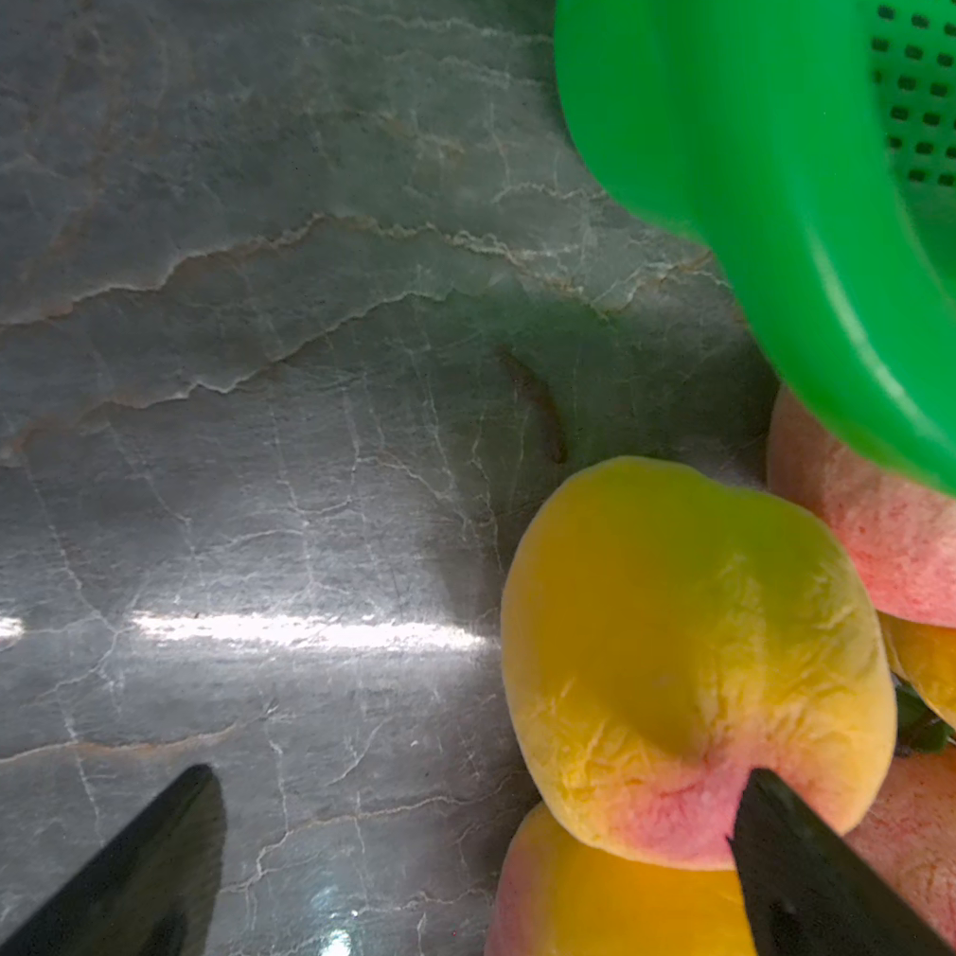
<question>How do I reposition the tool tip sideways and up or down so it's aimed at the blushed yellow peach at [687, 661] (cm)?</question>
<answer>Right: 3.7 centimetres, up: 0.9 centimetres</answer>
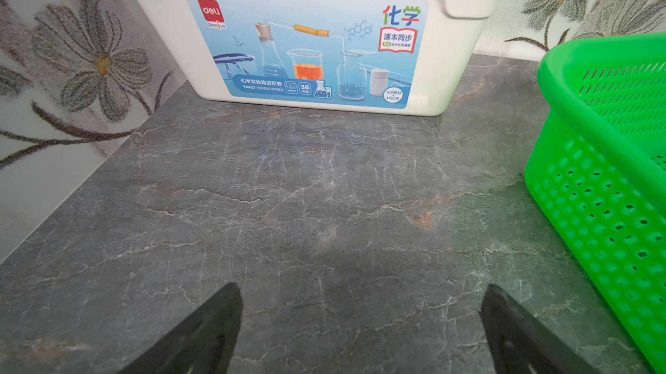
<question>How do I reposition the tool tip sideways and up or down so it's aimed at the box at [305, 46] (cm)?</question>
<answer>Left: 4.3 centimetres, up: 7.3 centimetres</answer>
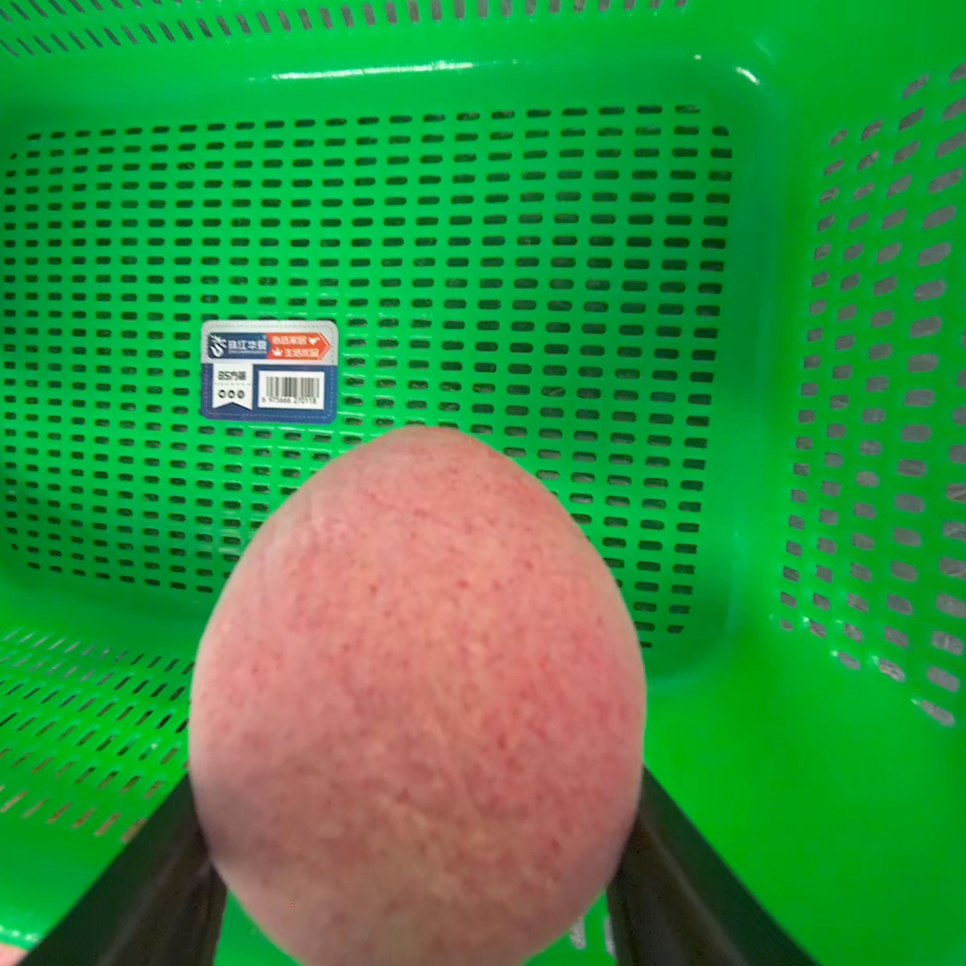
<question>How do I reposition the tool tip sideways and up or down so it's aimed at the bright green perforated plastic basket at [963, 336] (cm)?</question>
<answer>Right: 11.2 centimetres, up: 6.2 centimetres</answer>
